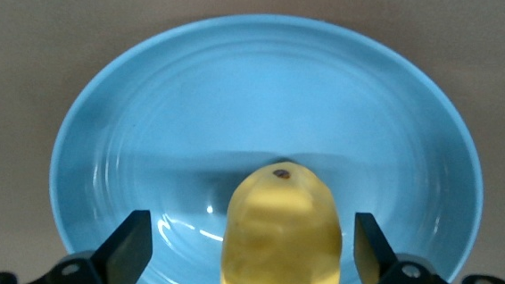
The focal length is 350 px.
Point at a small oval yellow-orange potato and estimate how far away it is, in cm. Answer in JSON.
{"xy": [282, 236], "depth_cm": 13.5}
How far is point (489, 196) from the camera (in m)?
0.176
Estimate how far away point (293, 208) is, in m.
0.139
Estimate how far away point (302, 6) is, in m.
0.146
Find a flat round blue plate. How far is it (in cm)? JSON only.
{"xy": [169, 103], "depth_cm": 15.7}
